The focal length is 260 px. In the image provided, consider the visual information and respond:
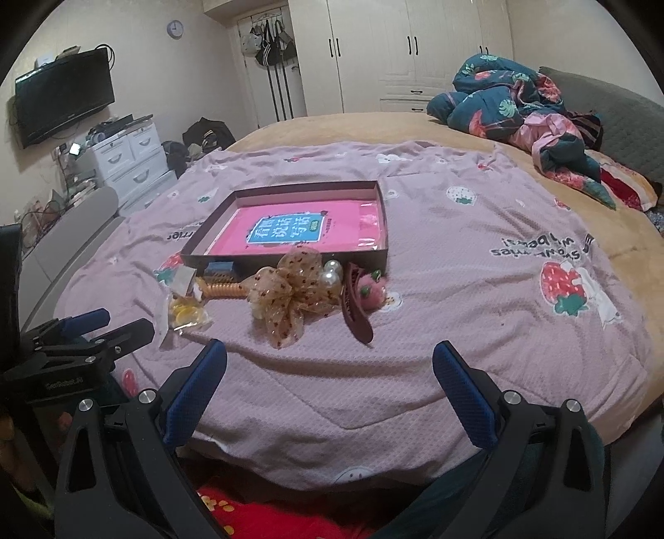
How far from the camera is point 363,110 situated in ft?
7.62

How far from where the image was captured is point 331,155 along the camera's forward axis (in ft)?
2.25

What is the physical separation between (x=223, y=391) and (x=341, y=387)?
122 millimetres

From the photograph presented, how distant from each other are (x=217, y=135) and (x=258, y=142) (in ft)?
4.43

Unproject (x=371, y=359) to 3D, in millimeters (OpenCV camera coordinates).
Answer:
(39, 80, 225)

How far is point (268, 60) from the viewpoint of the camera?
2.36 meters

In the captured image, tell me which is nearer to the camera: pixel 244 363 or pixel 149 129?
pixel 244 363

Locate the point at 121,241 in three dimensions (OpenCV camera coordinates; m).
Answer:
(-0.527, -0.080, 0.485)

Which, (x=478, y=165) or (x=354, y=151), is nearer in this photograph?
(x=478, y=165)

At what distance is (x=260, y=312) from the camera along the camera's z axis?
28.3 cm

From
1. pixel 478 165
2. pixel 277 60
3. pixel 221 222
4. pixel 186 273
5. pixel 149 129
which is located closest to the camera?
pixel 186 273

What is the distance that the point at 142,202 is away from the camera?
123.2 cm

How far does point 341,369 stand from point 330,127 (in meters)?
1.26

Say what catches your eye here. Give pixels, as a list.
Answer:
- rumpled dark-blue floral quilt (515,95)
- black wall-mounted television (62,95)

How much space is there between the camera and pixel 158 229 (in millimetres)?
499

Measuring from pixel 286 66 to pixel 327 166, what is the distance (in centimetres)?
307.0

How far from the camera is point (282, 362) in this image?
0.771 feet

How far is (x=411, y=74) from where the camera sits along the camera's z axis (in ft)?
6.35
